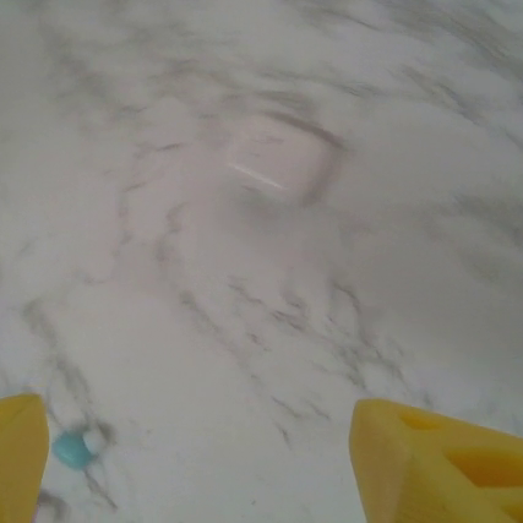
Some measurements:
Would the fingertips move past the teal earbud with the gripper advancing 7.3 cm?
Answer: No.
Keeping the white case at [281, 159] where it is, which way must the teal earbud be moved to reach it, right or left?
Answer: Right.
Picture-wise, does getting the white case at [281, 159] to the teal earbud require moving it down or up?
Answer: Down.
Is a 10 cm forward movement of the gripper going to undershoot the white case at [281, 159] with the fingertips?
Answer: Yes.
